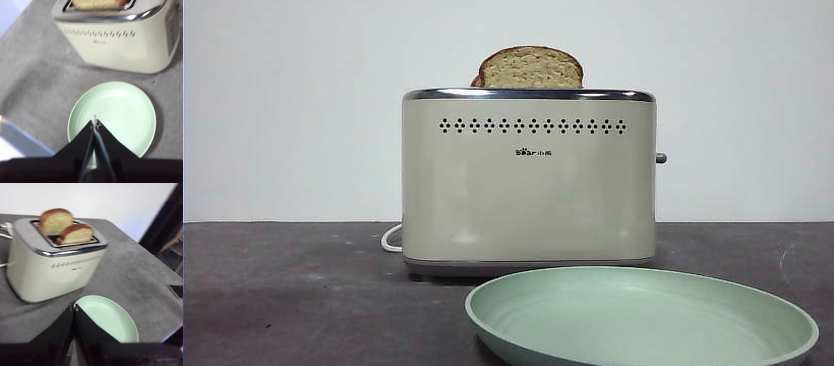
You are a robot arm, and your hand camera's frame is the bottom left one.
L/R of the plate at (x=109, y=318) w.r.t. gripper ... right
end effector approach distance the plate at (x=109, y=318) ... 12.9 inches
